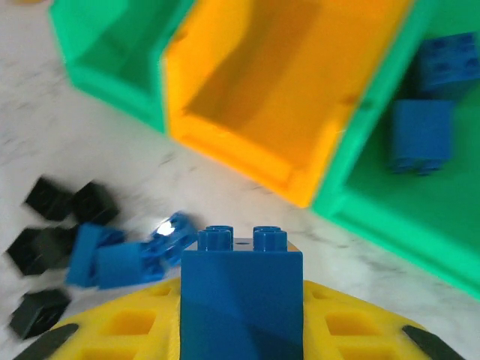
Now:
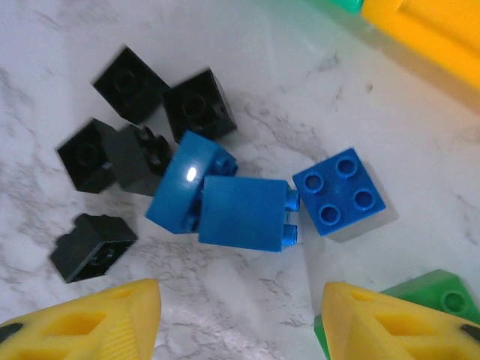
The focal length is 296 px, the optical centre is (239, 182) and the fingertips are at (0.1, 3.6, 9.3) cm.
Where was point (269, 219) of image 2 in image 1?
[133, 266]
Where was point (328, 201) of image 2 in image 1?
[168, 246]
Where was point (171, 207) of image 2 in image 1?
[80, 271]
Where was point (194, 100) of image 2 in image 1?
[87, 202]
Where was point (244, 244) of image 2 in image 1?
[123, 284]
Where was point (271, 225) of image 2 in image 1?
[135, 269]
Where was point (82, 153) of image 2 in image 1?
[23, 252]
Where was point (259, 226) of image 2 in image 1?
[129, 271]
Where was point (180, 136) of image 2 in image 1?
[81, 226]
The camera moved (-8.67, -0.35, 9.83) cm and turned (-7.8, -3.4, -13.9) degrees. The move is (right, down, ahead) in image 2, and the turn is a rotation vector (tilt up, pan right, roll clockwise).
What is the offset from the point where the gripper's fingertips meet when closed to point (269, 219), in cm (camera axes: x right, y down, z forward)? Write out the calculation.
Same point in image 1: (133, 266)
Lens distortion: small
Without the rotation = (133, 266) rotated by (7.8, 3.4, 13.9) degrees = (143, 199)
Parallax in x = 143 − 269 = -126 px
Pixels from centre = 143 − 239 = -96 px
Depth = (focal length × move right − pixels from centre × move ahead) ÷ parallax = (296 × (-8.67) − (-96) × 9.83) ÷ (-126) = (-2566.32 − (-943.68)) ÷ (-126) = -1622.64 ÷ (-126) = 12.9 cm
Right of the camera = (x − centre x) × depth ÷ focal length = (269 − 239) × 12.9 ÷ 296 = 1.3 cm
Down from the camera = (y − centre y) × depth ÷ focal length = (219 − 182) × 12.9 ÷ 296 = 1.6 cm
Offset = (right, down, depth) − fingertips = (1.3, 1.6, 12.9) − (0.1, 3.6, 9.3) = (1.2, -2.0, 3.6) cm
Would the fingertips close on that exact spot? no
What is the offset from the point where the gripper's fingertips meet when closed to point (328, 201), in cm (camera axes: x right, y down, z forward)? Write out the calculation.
Same point in image 1: (168, 246)
Lens distortion: small
Without the rotation = (168, 246) rotated by (7.8, 3.4, 13.9) degrees = (179, 188)
Parallax in x = 179 − 328 = -149 px
Pixels from centre = 179 − 239 = -60 px
Depth = (focal length × move right − pixels from centre × move ahead) ÷ parallax = (296 × (-8.67) − (-60) × 9.83) ÷ (-149) = (-2566.32 − (-589.8)) ÷ (-149) = -1976.52 ÷ (-149) = 13.3 cm
Right of the camera = (x − centre x) × depth ÷ focal length = (328 − 239) × 13.3 ÷ 296 = 4.0 cm
Down from the camera = (y − centre y) × depth ÷ focal length = (201 − 182) × 13.3 ÷ 296 = 0.9 cm
Offset = (right, down, depth) − fingertips = (4.0, 0.9, 13.3) − (0.1, 3.6, 9.3) = (3.9, -2.7, 4.0) cm
Would the fingertips close on that exact spot? no
